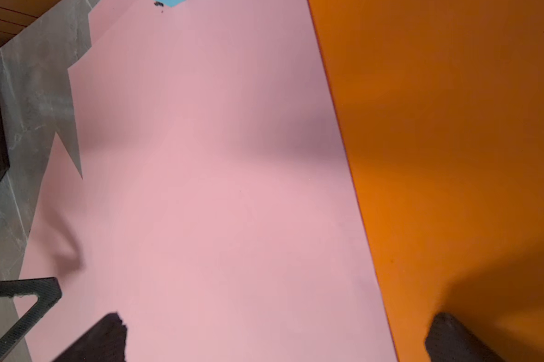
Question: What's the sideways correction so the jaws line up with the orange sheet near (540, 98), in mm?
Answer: right by 72

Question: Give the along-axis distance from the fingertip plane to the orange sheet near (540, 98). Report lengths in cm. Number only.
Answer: 2.1

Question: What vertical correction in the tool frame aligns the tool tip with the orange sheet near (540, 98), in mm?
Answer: up by 62

